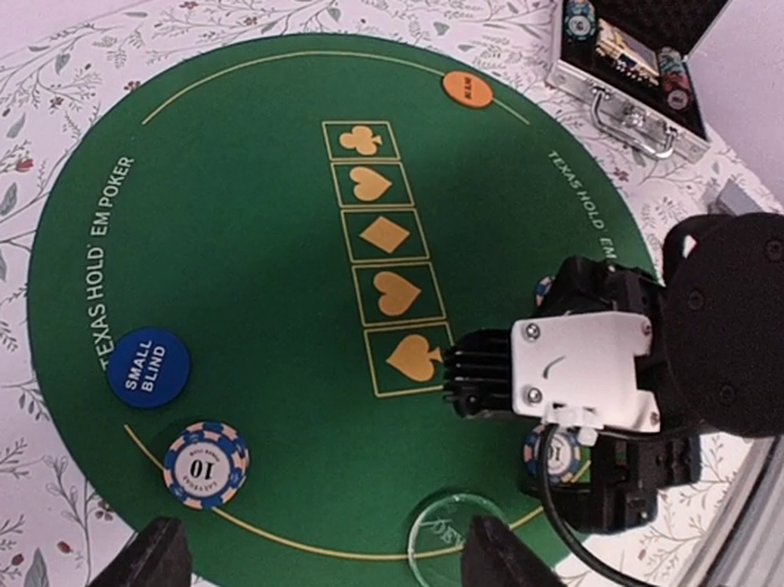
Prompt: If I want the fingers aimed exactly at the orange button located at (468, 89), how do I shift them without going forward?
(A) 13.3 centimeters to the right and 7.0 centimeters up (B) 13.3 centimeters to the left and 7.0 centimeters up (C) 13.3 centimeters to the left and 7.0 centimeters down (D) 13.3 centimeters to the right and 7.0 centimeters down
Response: (A)

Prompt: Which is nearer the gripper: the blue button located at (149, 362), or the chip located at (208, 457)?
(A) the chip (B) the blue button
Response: (A)

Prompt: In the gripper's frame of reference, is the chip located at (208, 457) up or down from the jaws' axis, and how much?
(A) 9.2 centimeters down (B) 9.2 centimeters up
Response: (A)

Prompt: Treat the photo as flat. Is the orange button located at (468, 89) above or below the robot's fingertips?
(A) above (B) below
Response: (A)

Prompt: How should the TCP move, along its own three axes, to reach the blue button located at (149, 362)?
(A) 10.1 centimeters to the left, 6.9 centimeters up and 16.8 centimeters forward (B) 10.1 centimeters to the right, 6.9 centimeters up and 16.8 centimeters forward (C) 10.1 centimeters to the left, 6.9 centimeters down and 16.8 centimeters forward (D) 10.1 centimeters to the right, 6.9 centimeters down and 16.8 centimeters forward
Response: (C)

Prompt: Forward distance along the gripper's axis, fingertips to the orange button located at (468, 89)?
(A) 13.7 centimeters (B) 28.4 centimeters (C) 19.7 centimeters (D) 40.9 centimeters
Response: (D)

